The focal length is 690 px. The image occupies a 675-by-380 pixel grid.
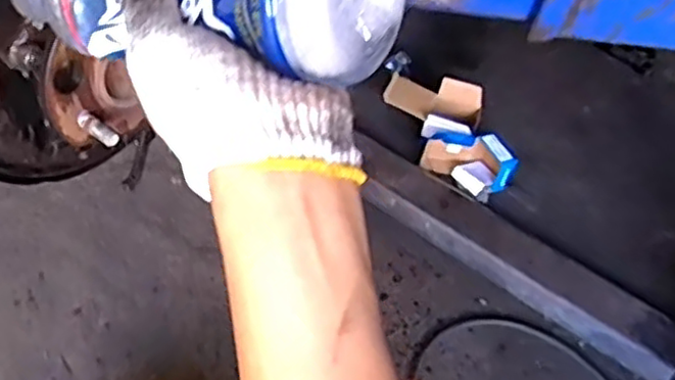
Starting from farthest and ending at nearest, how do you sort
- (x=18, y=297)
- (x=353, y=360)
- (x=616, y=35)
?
(x=18, y=297) → (x=616, y=35) → (x=353, y=360)

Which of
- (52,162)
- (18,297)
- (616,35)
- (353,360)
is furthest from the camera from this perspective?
(18,297)

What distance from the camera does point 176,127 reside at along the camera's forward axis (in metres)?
0.268

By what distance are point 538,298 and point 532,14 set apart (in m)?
1.147

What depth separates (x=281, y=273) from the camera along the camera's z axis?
25.6cm

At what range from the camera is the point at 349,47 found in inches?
10.37

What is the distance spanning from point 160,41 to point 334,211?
0.095 m

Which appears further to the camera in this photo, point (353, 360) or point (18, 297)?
point (18, 297)

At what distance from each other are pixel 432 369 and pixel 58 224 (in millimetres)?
1048

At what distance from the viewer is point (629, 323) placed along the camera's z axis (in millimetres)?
1807

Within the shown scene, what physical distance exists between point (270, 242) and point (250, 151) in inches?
1.36

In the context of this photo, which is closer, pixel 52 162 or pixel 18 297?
pixel 52 162

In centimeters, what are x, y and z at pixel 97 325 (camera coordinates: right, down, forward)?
(-59.9, 33.6, 163.8)

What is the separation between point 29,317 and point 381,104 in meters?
1.205

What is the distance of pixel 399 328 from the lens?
5.581 ft

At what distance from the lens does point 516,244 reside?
194.4cm

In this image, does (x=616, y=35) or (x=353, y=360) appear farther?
(x=616, y=35)

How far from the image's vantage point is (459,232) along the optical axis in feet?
6.472

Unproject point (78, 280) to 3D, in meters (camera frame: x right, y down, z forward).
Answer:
(-0.691, 0.240, 1.744)

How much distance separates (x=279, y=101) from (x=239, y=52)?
26mm

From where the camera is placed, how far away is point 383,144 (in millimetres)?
2116

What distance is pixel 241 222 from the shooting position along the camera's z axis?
25.6cm

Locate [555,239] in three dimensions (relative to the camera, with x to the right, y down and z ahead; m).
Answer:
(0.619, 0.145, 2.154)
